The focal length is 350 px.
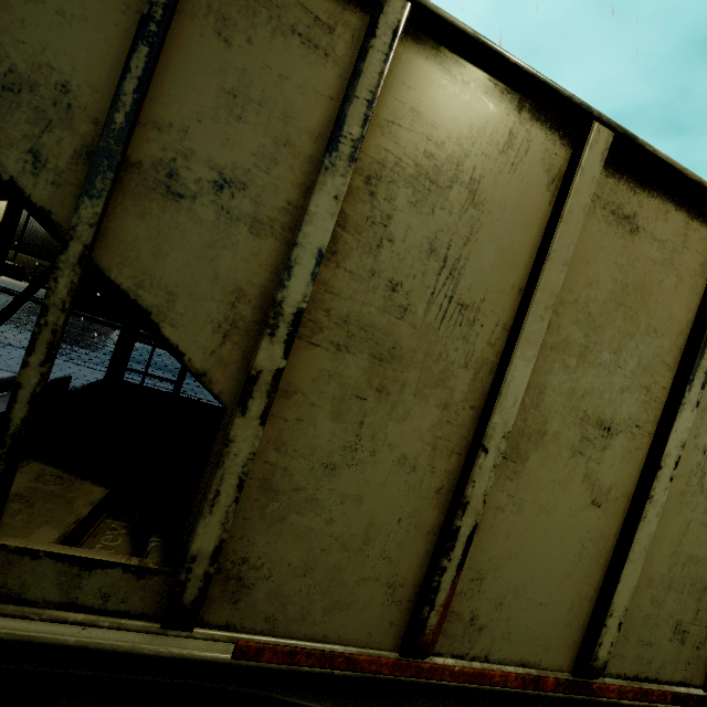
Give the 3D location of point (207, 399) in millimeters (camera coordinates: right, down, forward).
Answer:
(-4370, 1369, 10555)

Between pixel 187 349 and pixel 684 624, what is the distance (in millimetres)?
3428

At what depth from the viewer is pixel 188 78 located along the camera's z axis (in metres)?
1.38

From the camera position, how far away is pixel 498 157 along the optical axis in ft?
5.61

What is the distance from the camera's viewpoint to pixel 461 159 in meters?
1.67

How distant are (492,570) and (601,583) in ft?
2.52

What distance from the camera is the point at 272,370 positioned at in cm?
147

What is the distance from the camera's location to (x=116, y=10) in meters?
1.31

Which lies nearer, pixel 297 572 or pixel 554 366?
pixel 297 572

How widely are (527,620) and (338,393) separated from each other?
5.63 ft

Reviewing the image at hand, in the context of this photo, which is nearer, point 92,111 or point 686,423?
point 92,111

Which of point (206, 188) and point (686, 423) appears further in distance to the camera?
point (686, 423)

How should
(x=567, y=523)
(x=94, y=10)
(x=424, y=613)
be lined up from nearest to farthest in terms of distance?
(x=94, y=10) → (x=424, y=613) → (x=567, y=523)

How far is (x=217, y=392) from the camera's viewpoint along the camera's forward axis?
150cm

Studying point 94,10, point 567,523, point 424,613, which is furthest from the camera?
point 567,523

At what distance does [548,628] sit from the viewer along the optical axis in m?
2.02

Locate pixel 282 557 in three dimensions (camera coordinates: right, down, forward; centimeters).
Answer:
(-33, 94, 162)

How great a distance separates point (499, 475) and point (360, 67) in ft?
6.57

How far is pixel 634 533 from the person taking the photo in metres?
2.02

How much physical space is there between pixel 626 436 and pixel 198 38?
2850mm

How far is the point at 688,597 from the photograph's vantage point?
2270mm

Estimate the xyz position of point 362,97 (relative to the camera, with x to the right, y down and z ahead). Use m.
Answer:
(0.04, -1.06, 1.46)

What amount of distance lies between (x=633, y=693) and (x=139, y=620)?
2898 mm
